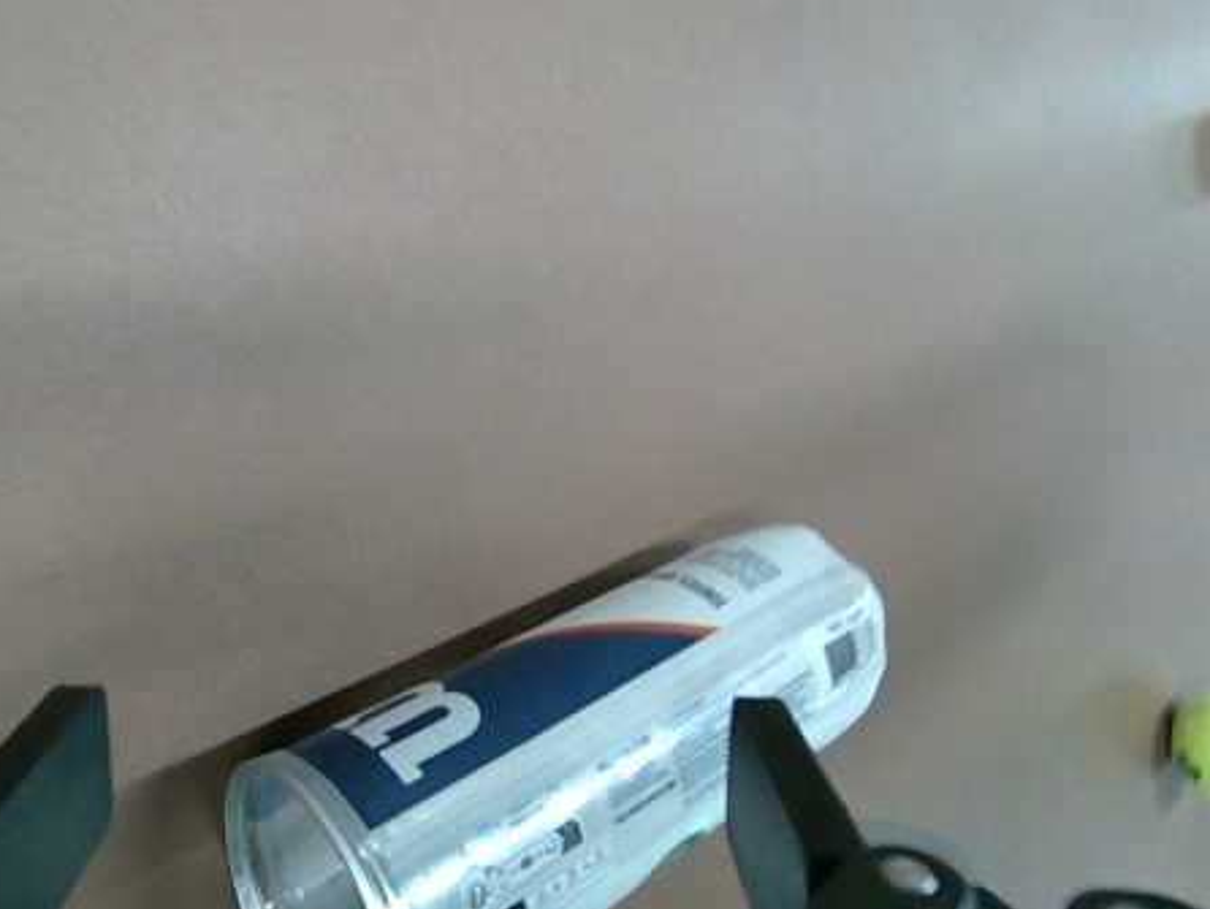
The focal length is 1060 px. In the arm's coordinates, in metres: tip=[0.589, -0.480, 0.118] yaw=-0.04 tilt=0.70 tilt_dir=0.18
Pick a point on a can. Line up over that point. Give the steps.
Can: pixel (419, 847)
Going straight down, the gripper lands at: (136, 639)
Gap right in the picture: about 0.041 m
Gap up in the picture: about -0.043 m
Picture right, in the arm's axes = (cos(yaw), sin(yaw)) = (cos(-0.04), sin(-0.04)) = (0.999, -0.040)
Picture up, in the arm's axes = (-sin(yaw), cos(yaw)) = (0.040, 0.999)
Move = gap right * picture right + gap up * picture up = 0.041 * (0.999, -0.040) + (-0.043) * (0.040, 0.999) = (0.039, -0.045) m
New position = tip + move = (0.589, -0.480) + (0.039, -0.045) = (0.628, -0.525) m
Distance to move = sqrt(0.039^2 + (-0.045)^2) = 0.060 m
Lined up before moving (within 0.02 m)? 0.060 >= 0.02, so no
